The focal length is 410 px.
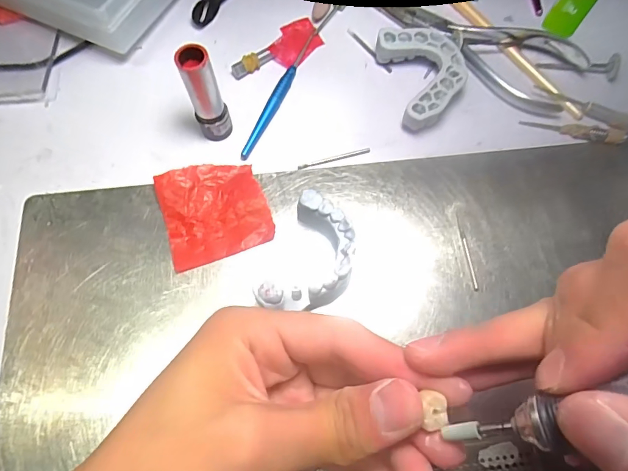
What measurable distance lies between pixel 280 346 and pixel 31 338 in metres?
0.140

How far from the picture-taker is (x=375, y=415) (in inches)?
5.42

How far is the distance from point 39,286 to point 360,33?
247 millimetres

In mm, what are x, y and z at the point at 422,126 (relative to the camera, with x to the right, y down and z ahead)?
(66, -66, 248)

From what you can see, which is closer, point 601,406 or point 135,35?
point 601,406

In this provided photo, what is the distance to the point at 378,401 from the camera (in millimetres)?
139

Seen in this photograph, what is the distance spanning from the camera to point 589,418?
0.314ft

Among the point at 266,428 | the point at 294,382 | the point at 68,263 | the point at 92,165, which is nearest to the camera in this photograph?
the point at 266,428

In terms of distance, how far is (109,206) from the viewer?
23.3 centimetres

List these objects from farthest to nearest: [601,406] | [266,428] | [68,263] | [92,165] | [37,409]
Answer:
[92,165] → [68,263] → [37,409] → [266,428] → [601,406]

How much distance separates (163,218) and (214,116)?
63 millimetres

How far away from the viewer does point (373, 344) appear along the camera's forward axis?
148mm

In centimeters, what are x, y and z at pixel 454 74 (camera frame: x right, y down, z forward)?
(8.4, -9.7, 24.6)

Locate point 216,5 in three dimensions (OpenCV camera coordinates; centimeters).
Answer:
(-6.7, -15.7, 28.0)

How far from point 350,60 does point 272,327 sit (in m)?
0.191

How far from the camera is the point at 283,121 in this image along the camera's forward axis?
25.6 centimetres

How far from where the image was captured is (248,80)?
26.5 cm

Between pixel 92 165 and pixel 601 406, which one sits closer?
pixel 601 406

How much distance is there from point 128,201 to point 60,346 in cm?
8.3

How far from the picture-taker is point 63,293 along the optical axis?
214 millimetres

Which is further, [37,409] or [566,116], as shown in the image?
[566,116]

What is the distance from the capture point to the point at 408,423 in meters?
0.132

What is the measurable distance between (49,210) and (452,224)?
226 mm
